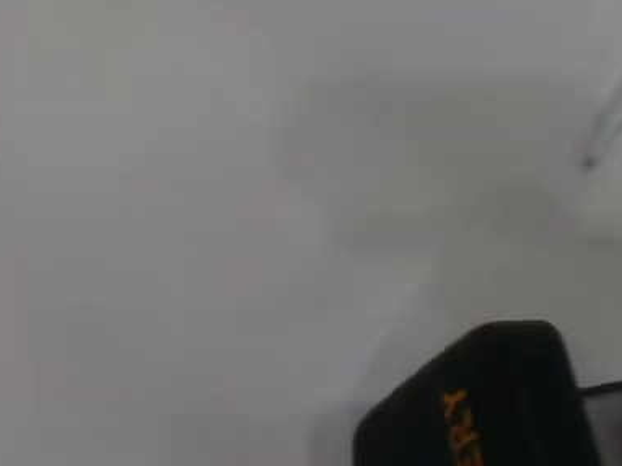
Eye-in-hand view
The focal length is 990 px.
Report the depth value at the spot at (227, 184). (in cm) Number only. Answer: 29.0
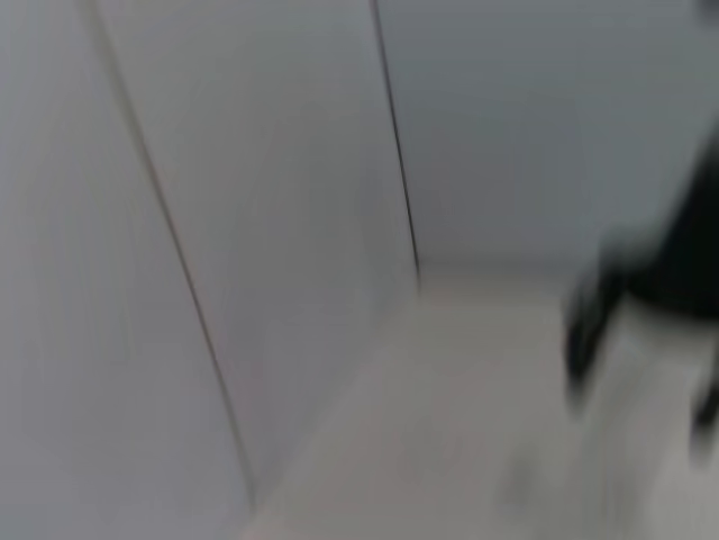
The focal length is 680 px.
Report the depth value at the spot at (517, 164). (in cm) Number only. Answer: 76.5
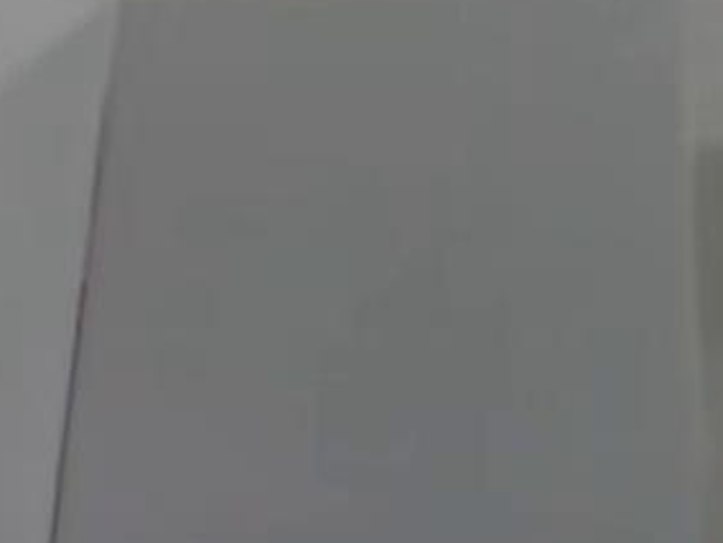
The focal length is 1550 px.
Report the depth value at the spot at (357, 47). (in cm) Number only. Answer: 100.8
